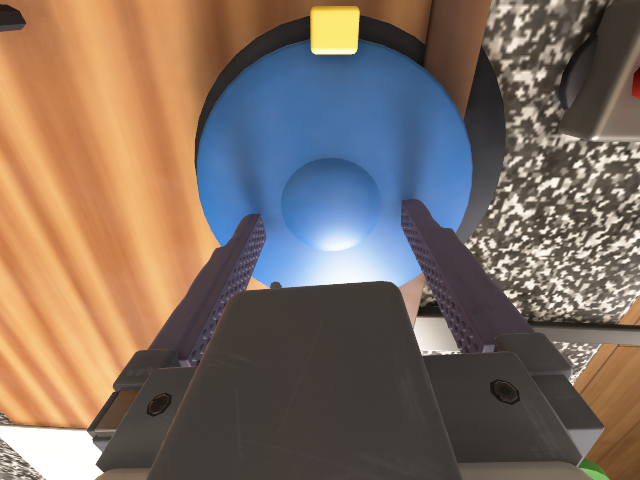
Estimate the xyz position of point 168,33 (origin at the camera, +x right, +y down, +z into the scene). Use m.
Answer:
(-0.087, -0.118, 0.162)

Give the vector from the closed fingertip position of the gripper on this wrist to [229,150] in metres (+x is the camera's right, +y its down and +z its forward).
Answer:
(-0.058, -0.039, -0.008)

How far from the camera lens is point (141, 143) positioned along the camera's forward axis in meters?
0.20

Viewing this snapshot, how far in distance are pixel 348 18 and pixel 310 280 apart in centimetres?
14.9

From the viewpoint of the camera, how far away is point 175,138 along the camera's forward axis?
192 millimetres

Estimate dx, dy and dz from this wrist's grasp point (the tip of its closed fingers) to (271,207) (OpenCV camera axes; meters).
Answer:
(-0.036, -0.008, 0.004)

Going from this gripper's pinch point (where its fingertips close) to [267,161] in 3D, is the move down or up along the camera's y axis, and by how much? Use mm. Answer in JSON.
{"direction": "up", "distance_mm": 32}

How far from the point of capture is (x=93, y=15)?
0.16m

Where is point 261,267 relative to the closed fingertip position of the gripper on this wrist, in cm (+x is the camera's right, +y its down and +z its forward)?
(-4.8, 3.2, 3.3)

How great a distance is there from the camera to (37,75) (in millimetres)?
177

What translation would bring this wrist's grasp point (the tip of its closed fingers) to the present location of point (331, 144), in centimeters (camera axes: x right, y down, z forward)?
(0.0, -3.9, -1.6)

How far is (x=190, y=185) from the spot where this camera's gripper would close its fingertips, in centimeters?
11.3

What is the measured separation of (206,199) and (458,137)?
0.15m

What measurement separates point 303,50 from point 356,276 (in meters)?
0.14

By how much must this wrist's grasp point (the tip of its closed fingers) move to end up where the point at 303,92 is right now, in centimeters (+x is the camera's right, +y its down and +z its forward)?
(-1.5, -6.3, -2.5)

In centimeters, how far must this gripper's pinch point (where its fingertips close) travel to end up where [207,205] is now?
8.1

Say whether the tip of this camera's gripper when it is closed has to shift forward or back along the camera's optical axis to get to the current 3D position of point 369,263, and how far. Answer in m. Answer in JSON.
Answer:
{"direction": "forward", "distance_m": 0.023}

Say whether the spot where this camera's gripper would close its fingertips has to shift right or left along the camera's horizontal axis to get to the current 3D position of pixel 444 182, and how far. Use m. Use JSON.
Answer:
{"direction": "right", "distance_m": 0.065}

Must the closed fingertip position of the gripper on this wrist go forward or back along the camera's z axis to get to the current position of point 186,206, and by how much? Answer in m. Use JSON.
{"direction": "forward", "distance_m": 0.049}

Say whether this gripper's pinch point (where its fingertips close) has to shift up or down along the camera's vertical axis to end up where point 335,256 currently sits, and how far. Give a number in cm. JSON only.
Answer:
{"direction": "down", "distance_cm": 2.3}
